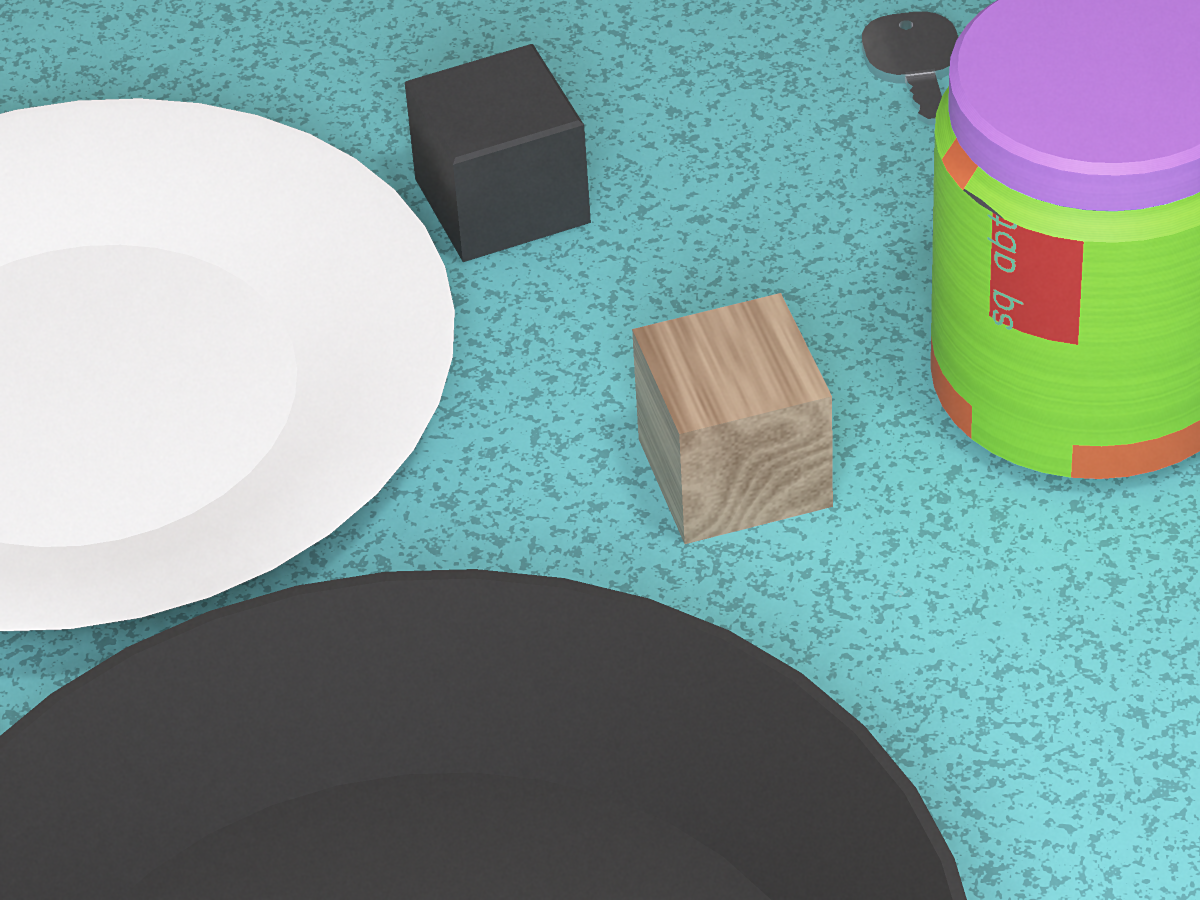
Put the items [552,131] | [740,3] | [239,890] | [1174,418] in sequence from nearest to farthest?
[239,890]
[1174,418]
[552,131]
[740,3]

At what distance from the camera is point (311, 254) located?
1.02 m

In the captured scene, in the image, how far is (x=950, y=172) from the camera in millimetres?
921

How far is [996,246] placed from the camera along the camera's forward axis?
0.92 meters

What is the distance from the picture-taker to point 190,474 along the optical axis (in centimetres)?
97.7

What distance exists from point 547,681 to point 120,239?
0.712ft

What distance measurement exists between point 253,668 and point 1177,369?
0.23 meters

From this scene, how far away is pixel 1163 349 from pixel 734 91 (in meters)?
0.19

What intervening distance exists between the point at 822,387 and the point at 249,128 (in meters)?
0.20

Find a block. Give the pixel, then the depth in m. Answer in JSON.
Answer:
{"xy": [498, 152], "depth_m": 1.011}

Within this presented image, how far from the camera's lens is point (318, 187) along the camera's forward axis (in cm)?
103.3

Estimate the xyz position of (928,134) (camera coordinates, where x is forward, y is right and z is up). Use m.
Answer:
(1.061, 0.090, 0.087)

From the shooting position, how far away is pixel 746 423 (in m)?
0.93

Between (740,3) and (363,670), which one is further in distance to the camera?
(740,3)

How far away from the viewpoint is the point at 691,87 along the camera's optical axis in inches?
42.52

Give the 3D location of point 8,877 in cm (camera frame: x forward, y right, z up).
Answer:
(86.1, -13.2, -9.5)

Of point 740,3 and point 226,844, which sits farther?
point 740,3

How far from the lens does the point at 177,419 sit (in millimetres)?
991
